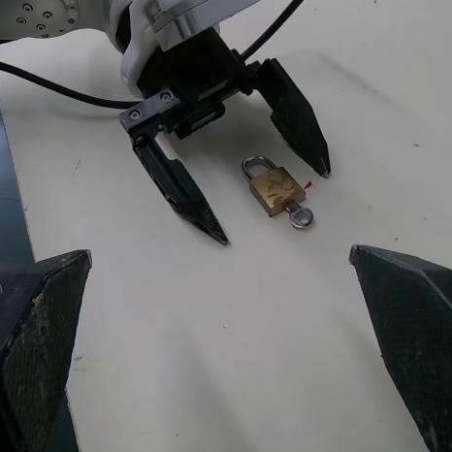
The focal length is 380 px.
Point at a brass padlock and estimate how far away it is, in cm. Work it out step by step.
Position in the image: (274, 187)
Opposite edges: (261, 205), (294, 179)
Size in the image = sqrt((294 - 261)^2 + (205 - 179)^2) = 42 px
True size: about 2.4 cm
Depth = focal length * true size / size in the image = 380 * 2.4 / 42 = 21.7 cm
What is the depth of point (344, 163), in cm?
22.9
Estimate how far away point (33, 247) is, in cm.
23.8
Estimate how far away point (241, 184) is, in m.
0.233
